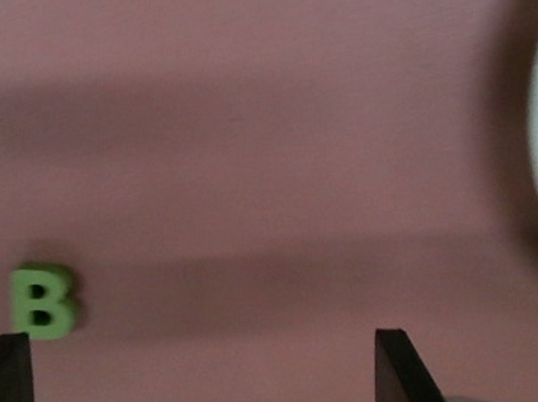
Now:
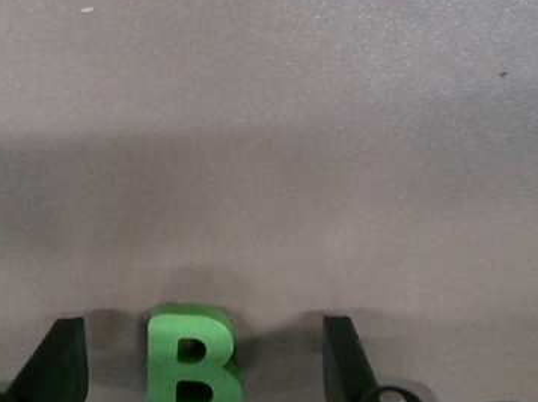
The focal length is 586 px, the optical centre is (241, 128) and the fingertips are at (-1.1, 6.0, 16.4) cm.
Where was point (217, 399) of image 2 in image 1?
[56, 321]
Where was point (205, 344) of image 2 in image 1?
[45, 288]
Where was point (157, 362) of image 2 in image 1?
[16, 298]
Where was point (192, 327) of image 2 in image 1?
[37, 277]
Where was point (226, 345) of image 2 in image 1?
[61, 288]
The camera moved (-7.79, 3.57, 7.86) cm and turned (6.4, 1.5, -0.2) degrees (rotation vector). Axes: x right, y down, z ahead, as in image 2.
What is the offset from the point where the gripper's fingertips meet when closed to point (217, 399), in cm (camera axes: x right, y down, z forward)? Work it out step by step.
Same point in image 1: (56, 321)
Lens distortion: small
Corrected for the turn = (56, 321) rotated by (-6.4, -1.5, 0.2) degrees = (29, 398)
Parallax in x = 29 - 217 = -188 px
Pixels from centre = 29 - 241 = -212 px
Depth = (focal length * move right - pixels from centre * move ahead) / parallax = (586 * (-7.79) - (-212) * 7.86) / (-188) = (-4564.94 - (-1666.32)) / (-188) = -2898.62 / (-188) = 15.4 cm
Right of the camera = (x - centre x) * depth / focal length = (217 - 241) * 15.4 / 586 = -0.6 cm
Down from the camera = (y - centre y) * depth / focal length = (399 - 128) * 15.4 / 586 = 7.1 cm
From the fingertips = (right, down, depth) - fingertips = (-0.6, 7.1, 15.4) - (-1.1, 6.0, 16.4) = (0.5, 1.1, -1.0) cm
Between the fingers? maybe
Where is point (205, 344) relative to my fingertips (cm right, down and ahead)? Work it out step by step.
Same point in image 1: (45, 288)
Lens distortion: small
Corrected for the turn = (45, 288) rotated by (-6.4, -1.5, 0.2) degrees = (19, 362)
Parallax in x = 19 - 205 = -186 px
Pixels from centre = 19 - 241 = -222 px
Depth = (focal length * move right - pixels from centre * move ahead) / parallax = (586 * (-7.79) - (-222) * 7.86) / (-186) = (-4564.94 - (-1744.92)) / (-186) = -2820.02 / (-186) = 15.2 cm
Right of the camera = (x - centre x) * depth / focal length = (205 - 241) * 15.2 / 586 = -0.9 cm
Down from the camera = (y - centre y) * depth / focal length = (344 - 128) * 15.2 / 586 = 5.6 cm
From the fingertips = (right, down, depth) - fingertips = (-0.9, 5.6, 15.2) - (-1.1, 6.0, 16.4) = (0.2, -0.4, -1.2) cm
Between the fingers? yes
